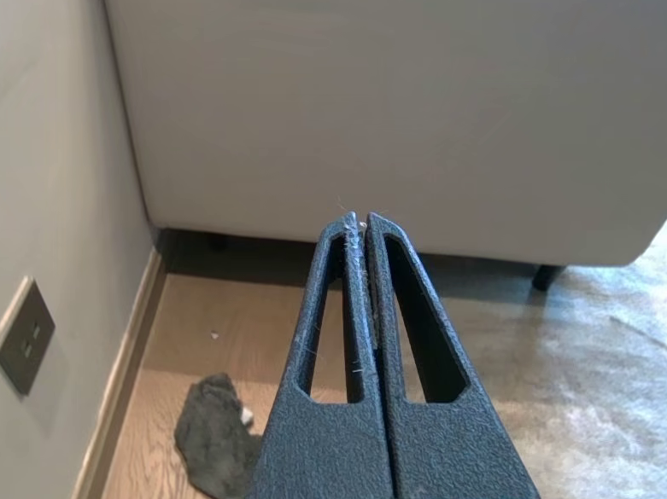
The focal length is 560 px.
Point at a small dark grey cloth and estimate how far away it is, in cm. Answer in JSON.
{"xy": [216, 443], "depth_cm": 81.0}
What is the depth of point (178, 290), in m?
1.04
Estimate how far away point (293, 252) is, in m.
1.13
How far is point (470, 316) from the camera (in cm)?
104.9
